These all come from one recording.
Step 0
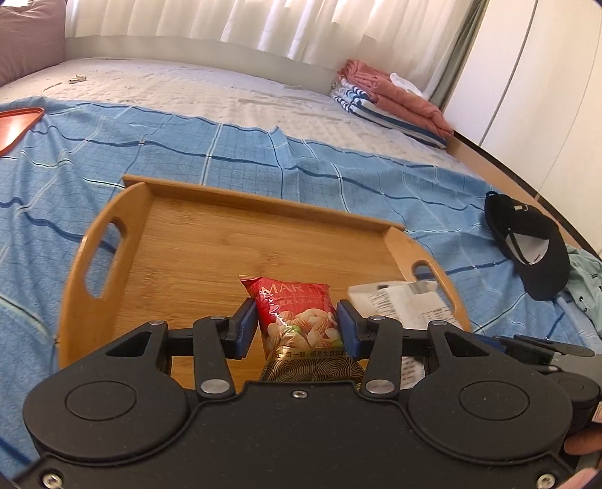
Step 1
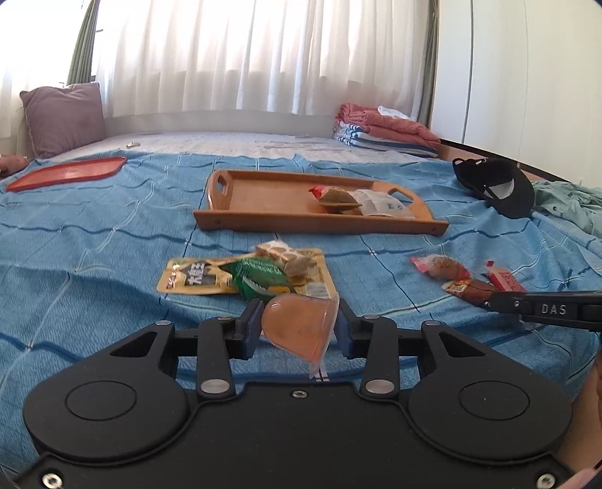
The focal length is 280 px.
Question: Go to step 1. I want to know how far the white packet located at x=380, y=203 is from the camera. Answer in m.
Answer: 0.431m

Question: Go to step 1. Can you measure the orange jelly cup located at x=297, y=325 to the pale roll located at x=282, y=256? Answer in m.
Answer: 0.124m

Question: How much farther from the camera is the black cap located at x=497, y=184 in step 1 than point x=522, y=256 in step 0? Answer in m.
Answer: 0.193m

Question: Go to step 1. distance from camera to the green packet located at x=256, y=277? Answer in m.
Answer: 0.212m

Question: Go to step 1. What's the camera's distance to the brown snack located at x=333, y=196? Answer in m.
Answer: 0.406m

